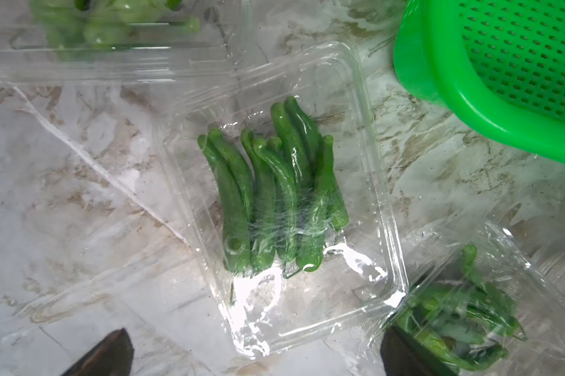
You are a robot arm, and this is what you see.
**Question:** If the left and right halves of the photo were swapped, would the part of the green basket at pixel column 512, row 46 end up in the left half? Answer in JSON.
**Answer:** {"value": "yes"}

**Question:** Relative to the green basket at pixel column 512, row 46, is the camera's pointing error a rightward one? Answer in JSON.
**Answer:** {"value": "no"}

